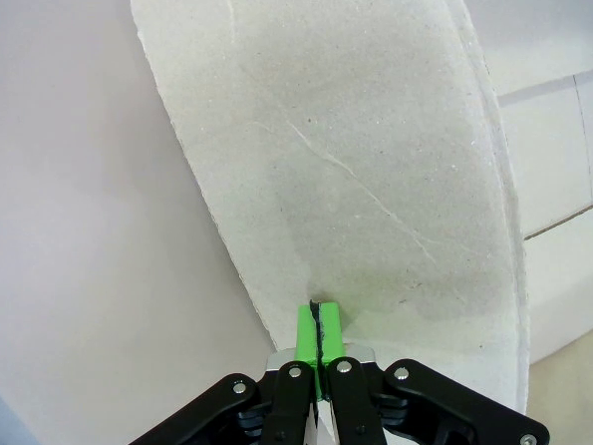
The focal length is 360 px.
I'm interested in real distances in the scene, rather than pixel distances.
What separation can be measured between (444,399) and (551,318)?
22.2cm

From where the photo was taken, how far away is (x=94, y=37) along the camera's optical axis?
17.2 centimetres

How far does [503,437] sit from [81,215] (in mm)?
245

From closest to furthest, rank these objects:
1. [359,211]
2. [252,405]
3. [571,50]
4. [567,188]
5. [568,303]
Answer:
[252,405]
[359,211]
[571,50]
[567,188]
[568,303]

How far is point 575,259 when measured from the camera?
0.21 metres

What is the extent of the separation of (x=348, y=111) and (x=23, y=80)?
0.22 metres

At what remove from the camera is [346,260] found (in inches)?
5.35

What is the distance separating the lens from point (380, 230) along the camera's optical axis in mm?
127

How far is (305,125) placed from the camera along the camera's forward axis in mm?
119

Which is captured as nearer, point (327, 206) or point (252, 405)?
point (252, 405)

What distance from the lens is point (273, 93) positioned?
0.12 metres

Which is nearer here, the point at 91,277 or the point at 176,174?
the point at 176,174

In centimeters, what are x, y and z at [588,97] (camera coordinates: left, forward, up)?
(-19.8, 17.5, 8.5)

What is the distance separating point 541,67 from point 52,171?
12.59 inches

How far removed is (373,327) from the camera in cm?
14.4

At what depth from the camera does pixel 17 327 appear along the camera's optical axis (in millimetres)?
243

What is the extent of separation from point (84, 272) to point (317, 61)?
21.1 centimetres

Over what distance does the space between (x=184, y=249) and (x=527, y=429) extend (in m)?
0.20

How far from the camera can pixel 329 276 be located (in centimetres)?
14.1

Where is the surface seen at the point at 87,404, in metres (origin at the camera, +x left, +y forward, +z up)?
(0.196, 0.268, -0.171)

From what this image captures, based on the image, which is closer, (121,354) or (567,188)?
(567,188)

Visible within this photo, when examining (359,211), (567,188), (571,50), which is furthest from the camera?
(567,188)

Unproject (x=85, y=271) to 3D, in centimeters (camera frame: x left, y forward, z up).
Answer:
(14.8, 22.1, -3.4)
